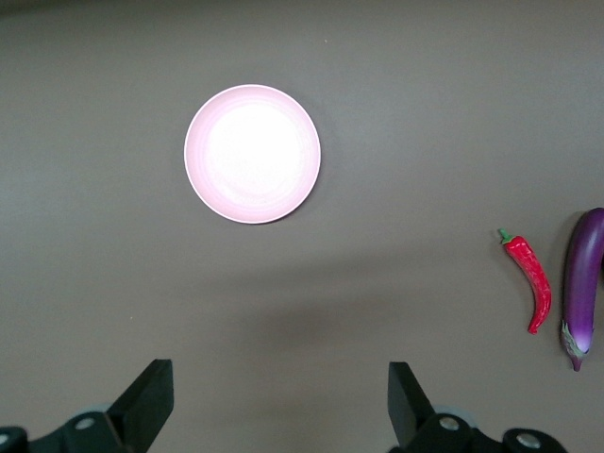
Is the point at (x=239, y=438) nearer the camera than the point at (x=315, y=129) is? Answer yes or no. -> no
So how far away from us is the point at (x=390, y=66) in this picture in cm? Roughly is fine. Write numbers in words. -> fifty-three centimetres
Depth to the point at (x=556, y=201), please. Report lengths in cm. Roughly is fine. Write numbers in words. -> fifty-five centimetres
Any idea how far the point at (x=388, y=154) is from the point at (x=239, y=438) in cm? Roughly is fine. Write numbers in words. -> fifty-two centimetres
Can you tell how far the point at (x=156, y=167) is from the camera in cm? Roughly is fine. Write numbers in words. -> fifty-six centimetres
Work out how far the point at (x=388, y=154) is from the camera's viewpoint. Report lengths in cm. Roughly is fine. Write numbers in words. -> fifty-four centimetres
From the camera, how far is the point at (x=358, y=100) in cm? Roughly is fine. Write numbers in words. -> fifty-four centimetres
